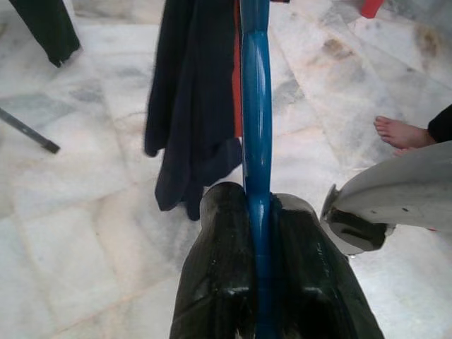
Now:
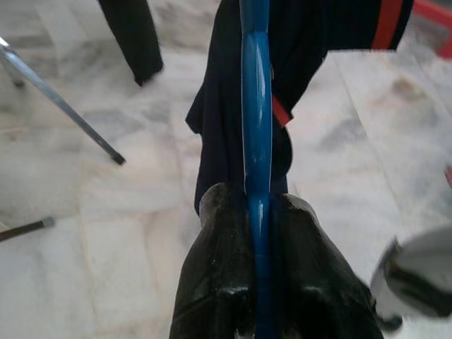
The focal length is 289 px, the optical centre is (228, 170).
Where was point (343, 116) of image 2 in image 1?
[281, 79]
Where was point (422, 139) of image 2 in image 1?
[353, 94]
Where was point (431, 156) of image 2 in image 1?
[362, 109]
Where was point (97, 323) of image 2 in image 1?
[55, 321]
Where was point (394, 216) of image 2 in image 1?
[335, 168]
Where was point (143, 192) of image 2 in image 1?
[86, 179]
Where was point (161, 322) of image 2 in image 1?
[125, 306]
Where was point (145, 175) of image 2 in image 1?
[84, 161]
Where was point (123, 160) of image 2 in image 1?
[57, 148]
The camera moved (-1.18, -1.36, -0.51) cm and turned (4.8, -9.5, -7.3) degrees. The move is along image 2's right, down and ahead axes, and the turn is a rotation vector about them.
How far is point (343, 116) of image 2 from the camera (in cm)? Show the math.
Match in image 1: (281, 79)
Lens distortion: small
With the camera's turn undone = (281, 79) rotated by (-4.8, 9.5, 7.3) degrees = (341, 112)
Shift in y = 112 − 116 = -4 px, too small to triangulate
Depth by eye ≈ 94.9 cm
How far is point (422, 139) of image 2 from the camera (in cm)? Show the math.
Match in image 1: (353, 94)
Lens distortion: small
With the camera's turn undone = (353, 94) rotated by (-4.8, 9.5, 7.3) degrees = (420, 134)
Shift in y = 134 − 139 = -5 px, too small to triangulate
Depth by eye ≈ 91.4 cm
